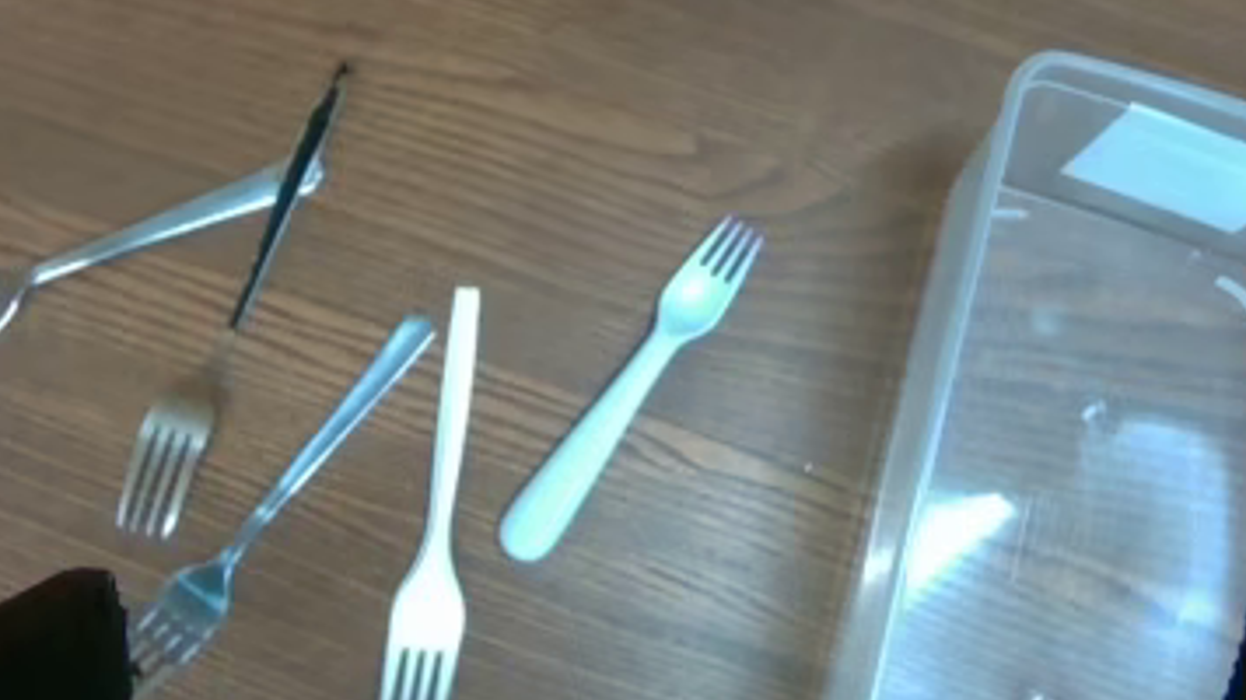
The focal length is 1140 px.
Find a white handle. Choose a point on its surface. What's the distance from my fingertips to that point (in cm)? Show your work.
Where the fingertips would meet: pixel (675, 629), depth ≈ 9.5 cm
White handle: pixel (554, 491), depth ≈ 44.1 cm
Forward = object depth - fingertip depth = 44.1 - 9.5 = 34.6 cm
Right of the fingertips ≈ -5.0 cm
Down from the fingertips ≈ 6.9 cm
Straight-line distance = sqrt(forward^2 + right^2 + down^2) = sqrt(34.6^2 + (-5.0)^2 + 6.9^2) = 35.6 cm
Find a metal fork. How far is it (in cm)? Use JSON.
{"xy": [187, 411], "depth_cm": 43.5}
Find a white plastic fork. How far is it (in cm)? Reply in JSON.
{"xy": [428, 596], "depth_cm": 42.4}
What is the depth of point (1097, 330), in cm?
49.0
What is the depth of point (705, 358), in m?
0.47
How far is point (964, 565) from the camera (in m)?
0.45
